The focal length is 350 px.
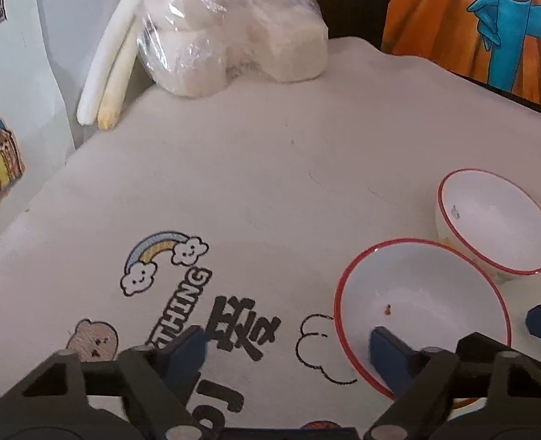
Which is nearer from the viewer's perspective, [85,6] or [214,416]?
[214,416]

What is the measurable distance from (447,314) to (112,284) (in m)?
0.20

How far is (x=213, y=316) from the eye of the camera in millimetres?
180

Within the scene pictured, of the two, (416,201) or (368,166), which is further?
(368,166)

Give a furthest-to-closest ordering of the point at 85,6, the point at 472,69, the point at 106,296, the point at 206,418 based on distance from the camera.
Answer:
1. the point at 472,69
2. the point at 85,6
3. the point at 106,296
4. the point at 206,418

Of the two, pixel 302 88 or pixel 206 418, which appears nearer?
pixel 206 418

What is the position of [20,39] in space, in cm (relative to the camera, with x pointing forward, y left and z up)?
(19.2, 19.3, 14.3)

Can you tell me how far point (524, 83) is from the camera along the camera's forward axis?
1.899 ft

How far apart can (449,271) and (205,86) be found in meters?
0.28

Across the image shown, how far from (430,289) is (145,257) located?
16.9cm

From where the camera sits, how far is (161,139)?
11.40 inches

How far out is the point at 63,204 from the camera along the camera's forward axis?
23.6cm

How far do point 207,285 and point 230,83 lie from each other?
249mm

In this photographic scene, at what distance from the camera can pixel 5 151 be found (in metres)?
0.21

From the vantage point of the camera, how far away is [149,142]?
0.29m

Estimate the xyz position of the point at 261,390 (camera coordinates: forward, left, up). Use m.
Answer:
(0.153, 0.005, -0.081)

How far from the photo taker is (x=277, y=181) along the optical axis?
0.25 metres

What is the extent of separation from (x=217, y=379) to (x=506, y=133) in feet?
1.25

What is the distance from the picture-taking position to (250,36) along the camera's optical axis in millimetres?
315

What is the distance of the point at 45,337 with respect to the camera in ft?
0.54

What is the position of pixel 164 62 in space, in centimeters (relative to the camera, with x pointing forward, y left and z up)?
(30.1, 10.1, 15.1)

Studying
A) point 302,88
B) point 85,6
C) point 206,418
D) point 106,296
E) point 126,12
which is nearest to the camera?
point 206,418

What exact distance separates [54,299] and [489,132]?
0.42 m
